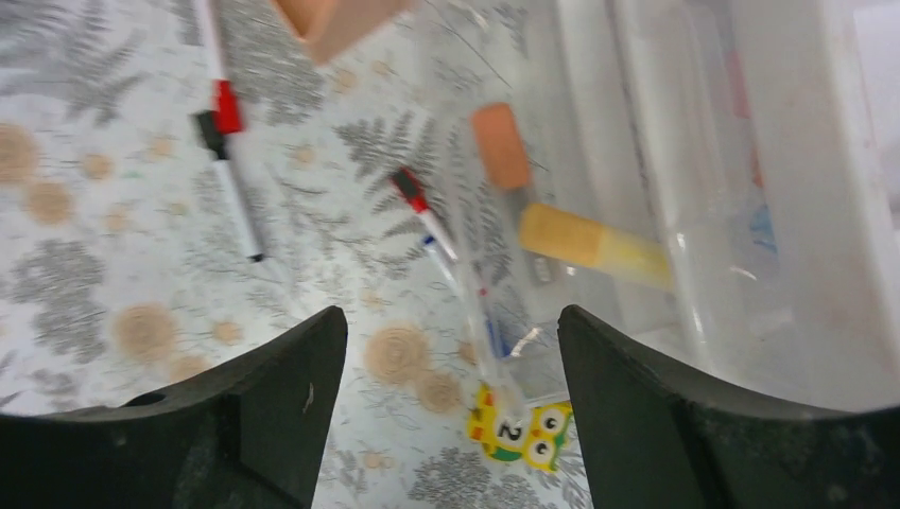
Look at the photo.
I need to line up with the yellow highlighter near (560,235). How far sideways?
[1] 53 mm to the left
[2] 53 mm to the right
2
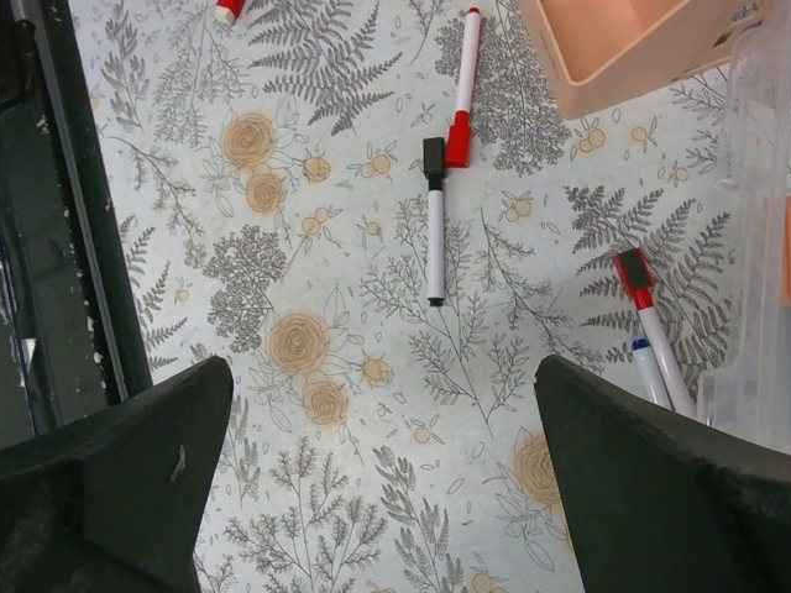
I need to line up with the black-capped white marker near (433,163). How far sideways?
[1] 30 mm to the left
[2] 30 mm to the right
2
